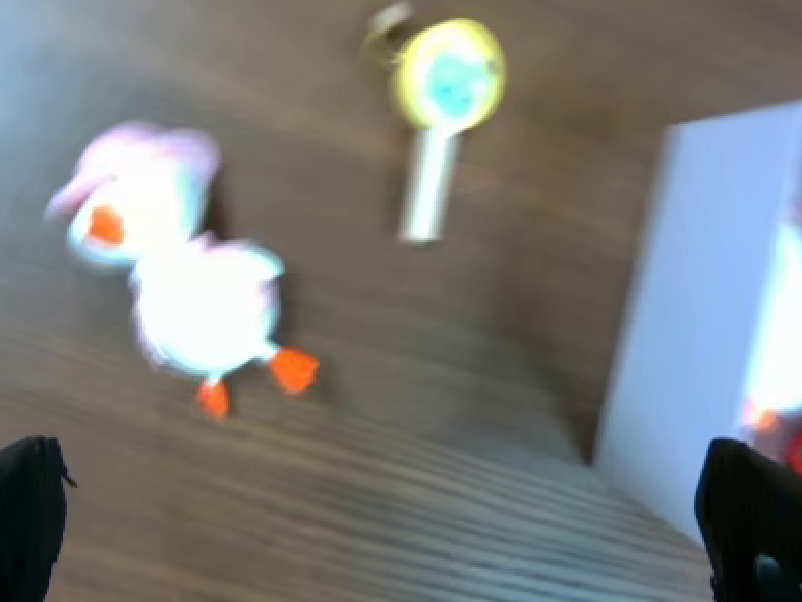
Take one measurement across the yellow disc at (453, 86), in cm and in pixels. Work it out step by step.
Physical size ≈ 4.7 cm
Edges: (431, 29), (469, 126)
Apparent size = √((469 − 431)² + (126 − 29)²) = 104 px
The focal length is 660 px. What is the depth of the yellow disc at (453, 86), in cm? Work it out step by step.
Depth = focal length × physical size / apparent size = 660 × 4.7 / 104 = 29.8 cm
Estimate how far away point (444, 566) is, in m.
0.331
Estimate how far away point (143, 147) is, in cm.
26.7
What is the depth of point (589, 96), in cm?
34.1
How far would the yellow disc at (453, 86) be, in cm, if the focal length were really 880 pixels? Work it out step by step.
Depth = focal length × physical size / apparent size = 880 × 4.7 / 104 = 39.8 cm
